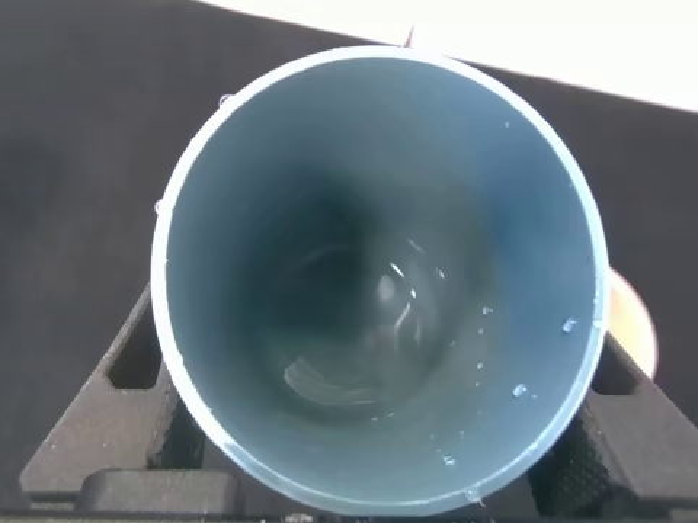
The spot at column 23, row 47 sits 0.36 metres from the camera.
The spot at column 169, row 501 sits 0.07 metres from the camera.
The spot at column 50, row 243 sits 0.30 metres from the camera.
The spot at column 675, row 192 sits 0.39 metres from the camera.
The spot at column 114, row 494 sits 0.07 metres from the camera.
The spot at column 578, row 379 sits 0.08 metres from the camera.
